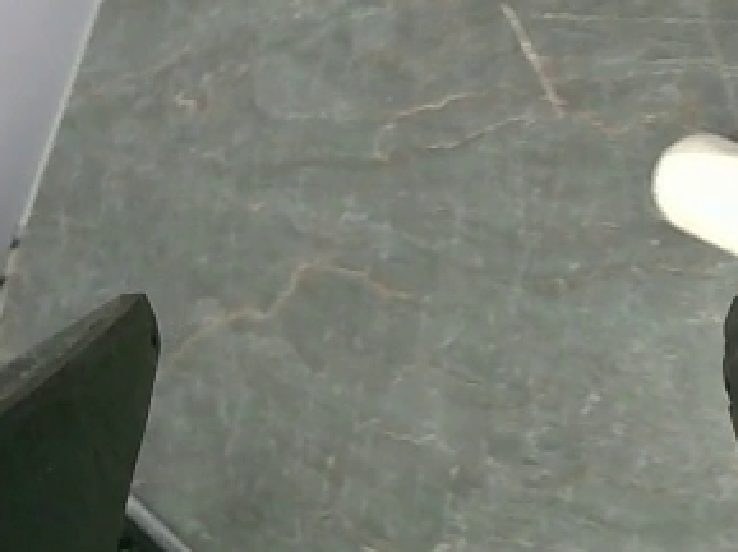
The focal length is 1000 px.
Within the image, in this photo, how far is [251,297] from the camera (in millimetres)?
570

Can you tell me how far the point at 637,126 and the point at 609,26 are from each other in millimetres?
50

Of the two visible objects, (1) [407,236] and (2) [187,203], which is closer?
(1) [407,236]

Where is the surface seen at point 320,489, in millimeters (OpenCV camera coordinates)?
(-23, 107, 522)

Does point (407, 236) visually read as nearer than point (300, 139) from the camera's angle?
Yes

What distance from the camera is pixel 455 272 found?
47.8cm

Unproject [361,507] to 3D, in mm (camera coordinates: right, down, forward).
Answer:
(-2, 112, 502)

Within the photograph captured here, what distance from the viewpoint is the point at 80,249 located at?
2.251ft

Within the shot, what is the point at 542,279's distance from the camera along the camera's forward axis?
0.45 metres

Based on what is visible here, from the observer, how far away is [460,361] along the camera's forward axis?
47.2 cm

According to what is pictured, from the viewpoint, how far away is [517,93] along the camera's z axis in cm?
46.5

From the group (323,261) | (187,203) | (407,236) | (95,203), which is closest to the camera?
(407,236)

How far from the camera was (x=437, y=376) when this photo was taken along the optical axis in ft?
1.57

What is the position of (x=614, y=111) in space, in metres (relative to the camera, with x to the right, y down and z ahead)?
(0.108, -0.073, 0.429)

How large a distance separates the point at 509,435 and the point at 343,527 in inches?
4.27

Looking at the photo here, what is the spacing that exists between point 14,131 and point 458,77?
0.44 metres

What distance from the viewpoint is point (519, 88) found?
0.46 meters

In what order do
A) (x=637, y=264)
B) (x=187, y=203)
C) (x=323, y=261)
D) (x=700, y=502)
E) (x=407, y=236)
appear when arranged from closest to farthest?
(x=700, y=502) → (x=637, y=264) → (x=407, y=236) → (x=323, y=261) → (x=187, y=203)

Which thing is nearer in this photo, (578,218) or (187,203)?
(578,218)

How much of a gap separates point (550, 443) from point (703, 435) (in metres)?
0.07

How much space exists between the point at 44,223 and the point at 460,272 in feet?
1.19

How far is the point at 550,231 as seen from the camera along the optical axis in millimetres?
445
